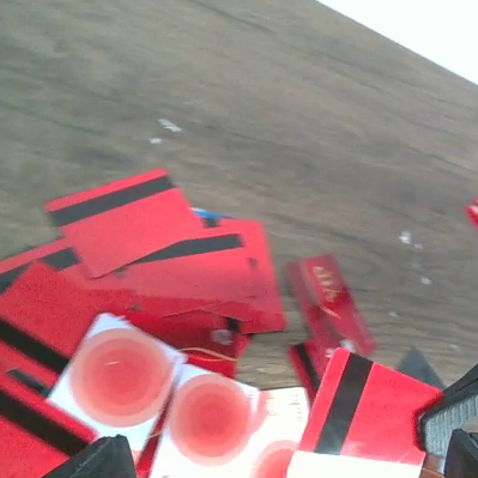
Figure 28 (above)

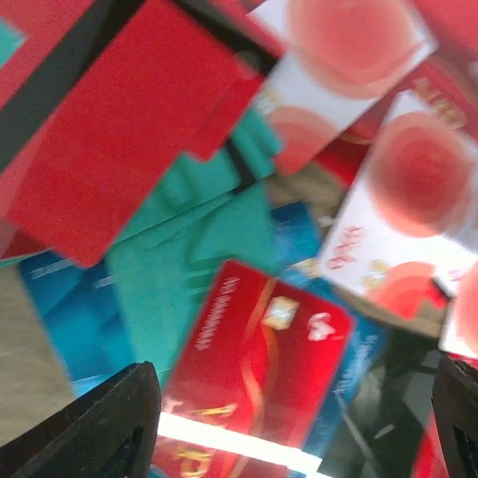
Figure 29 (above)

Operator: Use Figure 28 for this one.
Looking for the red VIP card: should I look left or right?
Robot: Right.
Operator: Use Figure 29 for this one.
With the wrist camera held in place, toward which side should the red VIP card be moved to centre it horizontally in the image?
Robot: Right.
